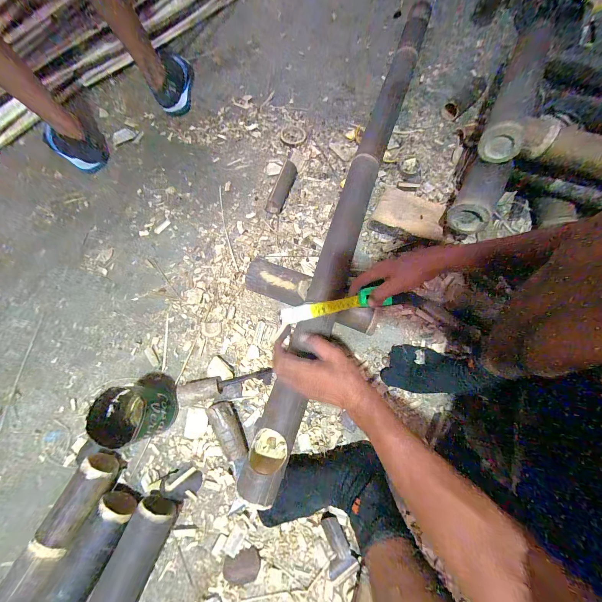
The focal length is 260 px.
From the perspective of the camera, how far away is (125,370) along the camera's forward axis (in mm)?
571

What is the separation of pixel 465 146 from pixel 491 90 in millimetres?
151

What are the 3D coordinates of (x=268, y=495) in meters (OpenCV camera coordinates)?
(-0.052, 0.307, 0.411)

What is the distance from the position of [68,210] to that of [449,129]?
1062 mm

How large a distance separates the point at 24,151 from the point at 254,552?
1.136 meters

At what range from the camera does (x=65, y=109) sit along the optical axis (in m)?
0.658

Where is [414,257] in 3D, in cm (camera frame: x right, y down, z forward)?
(26.1, -9.9, 60.0)

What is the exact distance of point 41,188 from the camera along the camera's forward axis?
70.5 centimetres

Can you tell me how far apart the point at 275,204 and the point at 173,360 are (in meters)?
0.445

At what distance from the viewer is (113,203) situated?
701mm

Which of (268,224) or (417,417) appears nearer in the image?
(417,417)

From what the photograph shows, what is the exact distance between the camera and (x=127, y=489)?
1.655 ft

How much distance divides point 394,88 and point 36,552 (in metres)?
1.305

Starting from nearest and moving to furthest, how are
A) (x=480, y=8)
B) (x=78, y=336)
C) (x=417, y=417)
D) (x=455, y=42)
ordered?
(x=417, y=417), (x=78, y=336), (x=480, y=8), (x=455, y=42)

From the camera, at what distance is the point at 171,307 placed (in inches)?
24.18

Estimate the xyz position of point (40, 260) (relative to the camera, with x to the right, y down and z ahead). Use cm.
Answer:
(-64.8, -10.2, 64.9)

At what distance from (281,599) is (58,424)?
54.8cm

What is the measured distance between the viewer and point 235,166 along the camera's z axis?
0.735 metres

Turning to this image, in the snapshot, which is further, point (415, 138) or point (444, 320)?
point (415, 138)

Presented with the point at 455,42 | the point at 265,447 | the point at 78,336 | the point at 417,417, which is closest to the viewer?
the point at 265,447

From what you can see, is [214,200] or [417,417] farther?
[214,200]

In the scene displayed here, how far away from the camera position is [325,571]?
461mm

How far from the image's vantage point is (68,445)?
0.532 metres
